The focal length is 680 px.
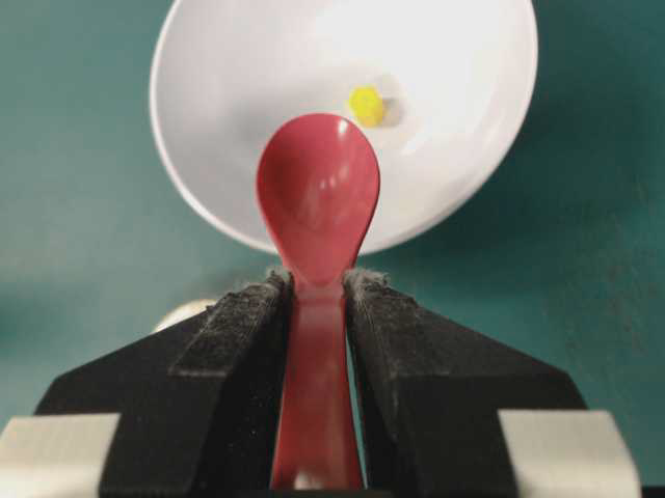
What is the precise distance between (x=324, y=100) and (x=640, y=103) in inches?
5.47

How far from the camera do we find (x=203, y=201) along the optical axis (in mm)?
261

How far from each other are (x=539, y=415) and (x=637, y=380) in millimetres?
220

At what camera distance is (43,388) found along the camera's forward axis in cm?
34.2

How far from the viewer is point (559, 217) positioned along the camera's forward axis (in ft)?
0.956

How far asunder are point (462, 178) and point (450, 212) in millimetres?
22

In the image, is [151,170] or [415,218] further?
[151,170]

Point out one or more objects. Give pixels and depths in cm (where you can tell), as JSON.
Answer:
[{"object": "block", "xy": [366, 104], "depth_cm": 29.8}, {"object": "spoon", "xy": [318, 197]}, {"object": "bowl", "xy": [230, 93], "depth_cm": 30.1}]

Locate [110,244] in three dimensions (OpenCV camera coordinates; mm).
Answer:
(-111, -7, 345)

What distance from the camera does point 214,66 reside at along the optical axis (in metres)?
0.296

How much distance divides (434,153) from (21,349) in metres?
0.232

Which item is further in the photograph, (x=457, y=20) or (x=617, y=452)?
(x=457, y=20)

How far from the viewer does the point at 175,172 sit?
0.861ft

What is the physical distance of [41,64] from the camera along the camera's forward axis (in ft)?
1.234

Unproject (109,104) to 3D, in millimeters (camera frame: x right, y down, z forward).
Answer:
(-116, -82, 360)

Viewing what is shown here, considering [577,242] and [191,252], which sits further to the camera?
[191,252]

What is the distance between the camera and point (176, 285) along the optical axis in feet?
1.091

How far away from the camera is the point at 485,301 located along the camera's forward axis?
0.294 m
